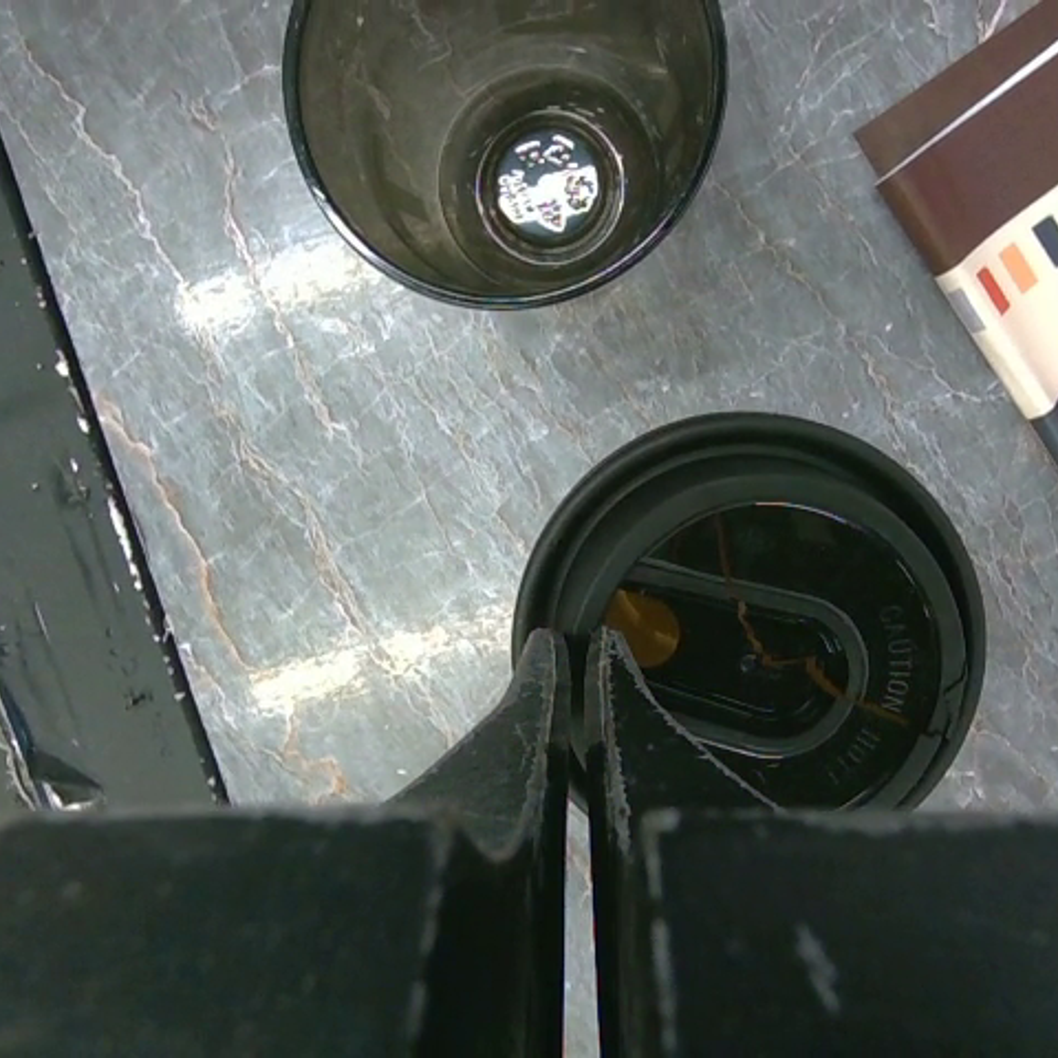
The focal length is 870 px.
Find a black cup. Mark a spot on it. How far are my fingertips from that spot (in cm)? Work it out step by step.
Where the fingertips would meet: pixel (582, 651), depth ~ 14.9 cm
Black cup: pixel (501, 153), depth ~ 25.9 cm
Ahead = object depth - fingertip depth = 25.9 - 14.9 = 11.0 cm
Right of the fingertips ~ -2.6 cm
Down from the fingertips ~ -13.5 cm
Distance = sqrt(ahead**2 + right**2 + down**2) = sqrt(11.0**2 + (-2.6)**2 + (-13.5)**2) = 17.6 cm
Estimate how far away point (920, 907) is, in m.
0.032
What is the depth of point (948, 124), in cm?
25.2
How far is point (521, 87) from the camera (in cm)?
25.3
